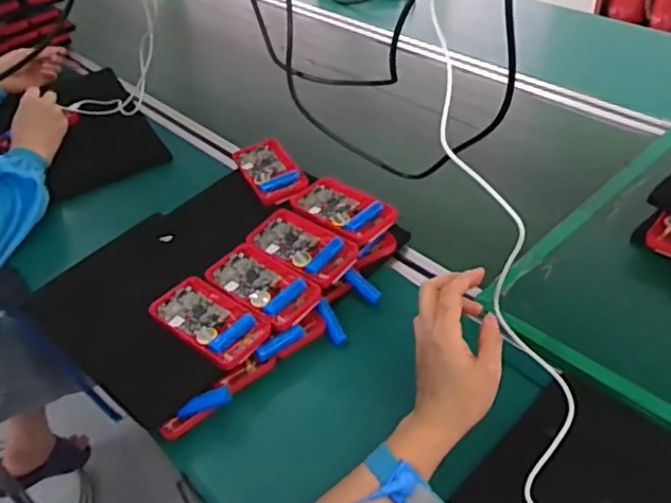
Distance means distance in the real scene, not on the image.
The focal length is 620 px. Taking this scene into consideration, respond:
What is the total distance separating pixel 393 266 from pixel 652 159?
36.7 centimetres

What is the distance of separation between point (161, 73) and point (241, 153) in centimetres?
93.7

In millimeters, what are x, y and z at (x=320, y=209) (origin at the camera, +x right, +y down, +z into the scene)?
(-18, -49, 713)

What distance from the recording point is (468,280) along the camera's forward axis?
500 mm

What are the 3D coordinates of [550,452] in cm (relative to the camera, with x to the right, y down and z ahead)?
(17.5, 16.4, 50.1)

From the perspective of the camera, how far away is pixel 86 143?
0.910 meters

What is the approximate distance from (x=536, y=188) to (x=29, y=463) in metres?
1.043

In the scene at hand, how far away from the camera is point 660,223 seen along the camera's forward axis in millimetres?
662

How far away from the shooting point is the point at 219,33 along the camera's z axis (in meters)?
1.630

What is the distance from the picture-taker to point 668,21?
207.0 cm

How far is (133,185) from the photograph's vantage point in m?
0.875

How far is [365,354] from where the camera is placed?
0.627 meters

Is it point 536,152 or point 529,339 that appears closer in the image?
point 529,339

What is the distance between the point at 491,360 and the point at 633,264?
0.269 meters

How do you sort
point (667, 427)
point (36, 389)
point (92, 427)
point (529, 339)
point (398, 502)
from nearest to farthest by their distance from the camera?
point (398, 502)
point (667, 427)
point (529, 339)
point (36, 389)
point (92, 427)

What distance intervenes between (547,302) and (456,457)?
7.90 inches

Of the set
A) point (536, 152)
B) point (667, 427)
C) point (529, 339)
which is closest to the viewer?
point (667, 427)

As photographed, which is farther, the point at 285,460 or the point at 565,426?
the point at 285,460

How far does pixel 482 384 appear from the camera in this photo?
47.4cm

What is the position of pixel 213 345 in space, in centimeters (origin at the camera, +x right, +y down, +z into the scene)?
(-11.4, 8.8, 57.8)

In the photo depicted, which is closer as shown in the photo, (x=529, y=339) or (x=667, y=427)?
(x=667, y=427)

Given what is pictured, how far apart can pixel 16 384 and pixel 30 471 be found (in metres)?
0.363

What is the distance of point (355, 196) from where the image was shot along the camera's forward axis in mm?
735
